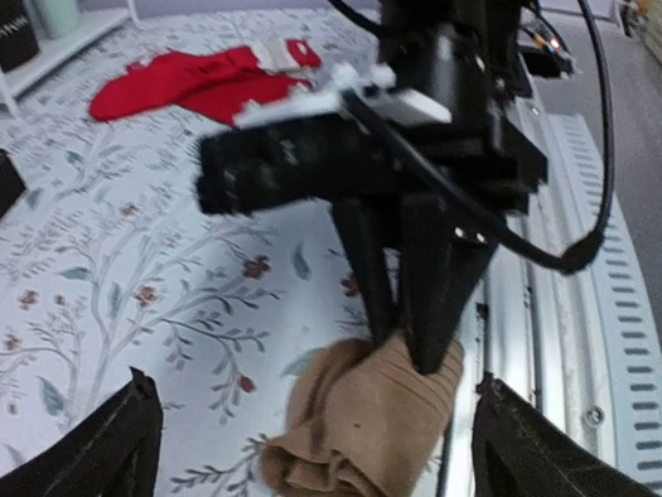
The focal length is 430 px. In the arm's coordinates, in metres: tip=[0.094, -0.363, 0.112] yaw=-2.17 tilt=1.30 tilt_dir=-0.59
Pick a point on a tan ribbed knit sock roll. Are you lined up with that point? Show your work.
Tan ribbed knit sock roll: at (366, 420)
Spot straight below the gripper: (325, 458)
Offset right in the picture ≈ 0.015 m
Offset up in the picture ≈ 0.012 m
Picture right, in the arm's axes = (cos(yaw), sin(yaw)) = (cos(-2.17), sin(-2.17)) = (-0.564, -0.826)
Picture up, in the arm's axes = (-sin(yaw), cos(yaw)) = (0.826, -0.564)
Move = offset right × picture right + offset up × picture up = 0.015 × (-0.564, -0.826) + 0.012 × (0.826, -0.564) = (0.001, -0.019) m
Goal = tip + move = (0.094, -0.363) + (0.001, -0.019) = (0.095, -0.382) m
Distance to move = √(0.001² + (-0.019)²) = 0.019 m
Lined up (within 0.02 m)? 0.019 < 0.02, so yes
